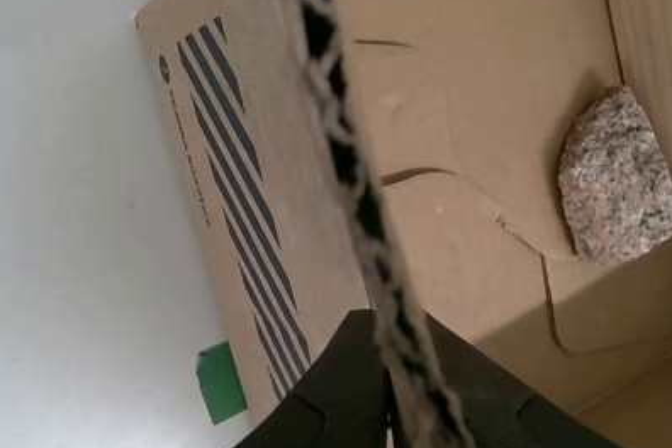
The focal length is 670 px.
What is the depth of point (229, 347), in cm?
22.4
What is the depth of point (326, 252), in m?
0.127
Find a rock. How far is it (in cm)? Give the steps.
Pixel: (621, 206)
Edge pixels: (589, 107), (638, 256)
Apparent size = sqrt((638 - 589)^2 + (256 - 107)^2) = 157 px
Real size ≈ 6.2 cm
Distance = focal length * real size / apparent size = 670 * 6.2 / 157 = 26.5 cm
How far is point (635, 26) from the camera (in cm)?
26.8
